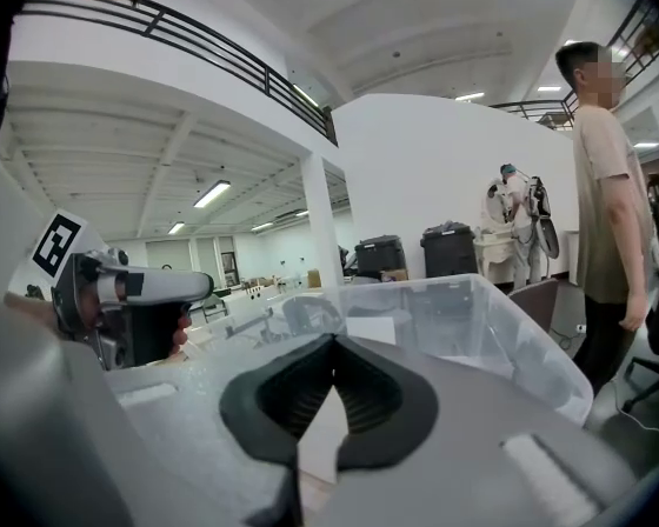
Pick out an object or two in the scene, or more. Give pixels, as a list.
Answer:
- bin (506, 340)

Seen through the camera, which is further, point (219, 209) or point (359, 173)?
point (219, 209)

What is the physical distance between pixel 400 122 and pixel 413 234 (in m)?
1.82

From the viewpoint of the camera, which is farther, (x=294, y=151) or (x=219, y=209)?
(x=219, y=209)

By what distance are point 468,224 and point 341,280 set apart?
6.431ft

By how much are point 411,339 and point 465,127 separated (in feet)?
10.16

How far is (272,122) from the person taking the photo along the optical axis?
4.770 feet

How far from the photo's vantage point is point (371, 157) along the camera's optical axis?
2.54 m

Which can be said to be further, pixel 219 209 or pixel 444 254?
pixel 219 209

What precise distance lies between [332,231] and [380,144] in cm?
168.8

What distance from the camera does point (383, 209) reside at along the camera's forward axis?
2.61 metres

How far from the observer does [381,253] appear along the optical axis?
2030 mm

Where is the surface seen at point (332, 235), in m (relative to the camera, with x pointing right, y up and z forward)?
(0.038, 0.357, 2.259)

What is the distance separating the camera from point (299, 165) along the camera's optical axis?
2671mm

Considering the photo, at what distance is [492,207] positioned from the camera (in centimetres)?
184.7

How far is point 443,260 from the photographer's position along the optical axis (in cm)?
171.0

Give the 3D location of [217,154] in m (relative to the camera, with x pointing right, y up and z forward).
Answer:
(-1.538, 1.436, 1.904)

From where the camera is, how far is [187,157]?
5.633 feet
